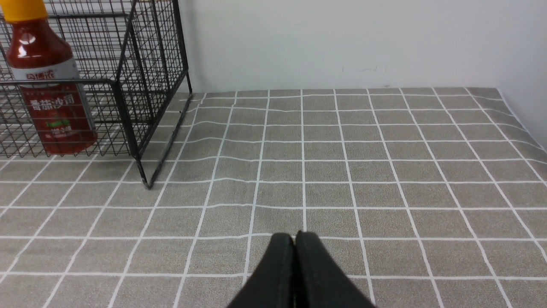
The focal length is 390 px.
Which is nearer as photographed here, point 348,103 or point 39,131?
point 39,131

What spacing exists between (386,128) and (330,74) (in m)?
0.133

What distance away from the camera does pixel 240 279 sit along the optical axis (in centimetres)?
29.6

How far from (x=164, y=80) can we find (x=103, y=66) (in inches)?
4.64

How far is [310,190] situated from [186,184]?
12.7 cm

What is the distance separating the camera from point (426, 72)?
22.34 inches

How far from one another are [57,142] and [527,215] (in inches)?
17.49

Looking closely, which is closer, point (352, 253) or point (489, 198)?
point (352, 253)

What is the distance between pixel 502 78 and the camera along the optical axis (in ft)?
1.870

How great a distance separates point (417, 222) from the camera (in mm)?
349

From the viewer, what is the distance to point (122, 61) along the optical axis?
1.120 feet

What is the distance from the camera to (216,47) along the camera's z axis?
54.5 centimetres

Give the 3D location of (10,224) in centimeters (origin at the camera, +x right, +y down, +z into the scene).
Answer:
(-24.0, 6.0, 35.3)

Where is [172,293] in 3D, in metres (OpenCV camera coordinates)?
(-0.074, 0.100, 0.287)

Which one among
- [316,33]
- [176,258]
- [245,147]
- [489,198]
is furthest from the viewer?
[316,33]

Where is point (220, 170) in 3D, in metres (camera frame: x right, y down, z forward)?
(-0.057, 0.014, 0.415)

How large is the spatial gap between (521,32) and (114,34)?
557 millimetres

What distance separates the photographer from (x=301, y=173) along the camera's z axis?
41.1 centimetres

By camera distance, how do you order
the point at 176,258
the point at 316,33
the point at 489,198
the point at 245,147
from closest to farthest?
the point at 176,258, the point at 489,198, the point at 245,147, the point at 316,33

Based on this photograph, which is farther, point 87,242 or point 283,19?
point 283,19

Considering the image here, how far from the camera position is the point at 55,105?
0.352 meters

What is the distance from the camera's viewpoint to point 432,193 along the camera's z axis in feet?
1.254

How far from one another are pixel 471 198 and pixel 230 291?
24.6 cm
